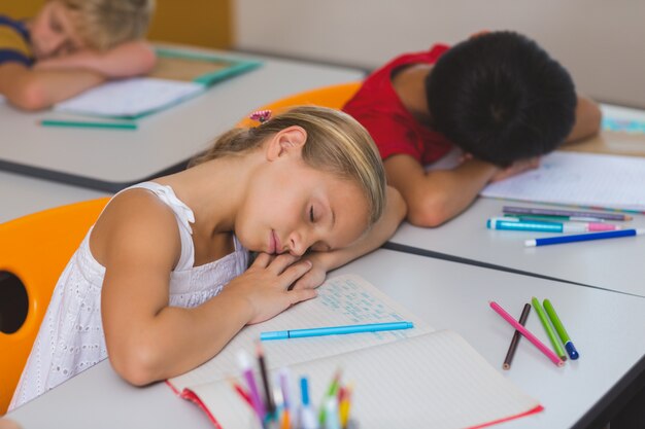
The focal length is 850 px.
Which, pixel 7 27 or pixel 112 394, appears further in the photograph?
pixel 7 27

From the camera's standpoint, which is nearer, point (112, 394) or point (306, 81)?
point (112, 394)

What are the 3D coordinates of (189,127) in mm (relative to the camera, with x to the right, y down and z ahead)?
(-327, -215, 2094)

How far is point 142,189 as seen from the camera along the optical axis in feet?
3.98

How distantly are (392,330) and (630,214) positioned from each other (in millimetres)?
680

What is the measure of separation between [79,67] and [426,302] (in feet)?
5.20

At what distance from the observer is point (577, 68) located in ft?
11.1

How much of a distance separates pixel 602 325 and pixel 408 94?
0.82 meters

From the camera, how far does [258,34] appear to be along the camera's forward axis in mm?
4383

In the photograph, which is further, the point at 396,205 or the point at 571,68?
the point at 571,68

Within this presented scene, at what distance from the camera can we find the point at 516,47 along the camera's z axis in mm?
1708

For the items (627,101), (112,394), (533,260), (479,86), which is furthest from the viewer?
(627,101)

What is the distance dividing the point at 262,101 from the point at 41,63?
0.70 meters

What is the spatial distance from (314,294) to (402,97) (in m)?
0.74

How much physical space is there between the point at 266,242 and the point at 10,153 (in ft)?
2.86

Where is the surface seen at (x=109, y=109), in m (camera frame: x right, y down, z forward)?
(-0.55, -0.27, 2.21)

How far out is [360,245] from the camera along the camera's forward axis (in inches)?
55.2

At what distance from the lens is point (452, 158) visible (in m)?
1.89

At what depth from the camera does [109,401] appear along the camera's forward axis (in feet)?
3.24

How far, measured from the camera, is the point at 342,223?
127 cm

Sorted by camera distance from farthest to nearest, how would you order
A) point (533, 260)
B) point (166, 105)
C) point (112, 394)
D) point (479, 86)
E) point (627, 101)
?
point (627, 101)
point (166, 105)
point (479, 86)
point (533, 260)
point (112, 394)

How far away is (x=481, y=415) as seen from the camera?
3.13 ft

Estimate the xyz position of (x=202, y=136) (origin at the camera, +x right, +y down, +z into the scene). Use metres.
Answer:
(-0.28, -0.19, 2.03)
